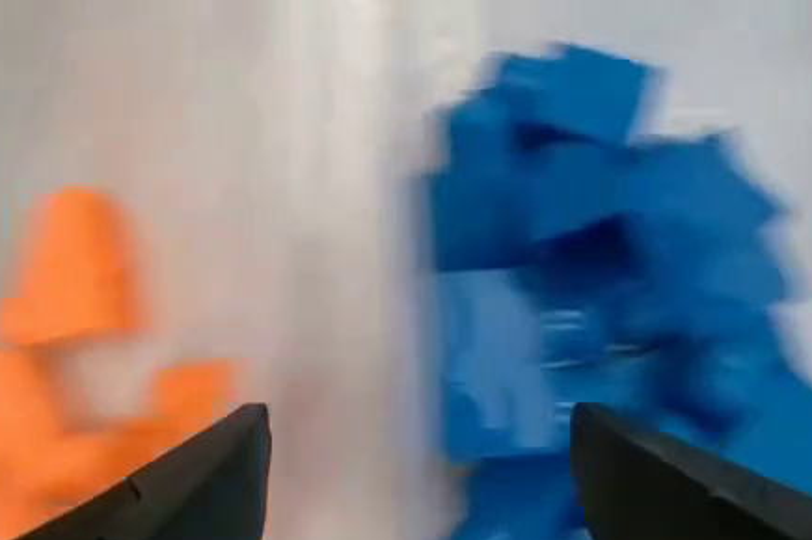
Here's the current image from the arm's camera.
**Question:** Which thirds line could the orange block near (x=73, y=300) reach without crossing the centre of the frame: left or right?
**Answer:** Left.

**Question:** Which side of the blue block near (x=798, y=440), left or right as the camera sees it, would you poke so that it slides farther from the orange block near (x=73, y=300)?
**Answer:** Left.

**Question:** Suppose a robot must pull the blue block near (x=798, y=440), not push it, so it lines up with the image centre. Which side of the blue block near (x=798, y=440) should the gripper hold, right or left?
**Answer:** Left.

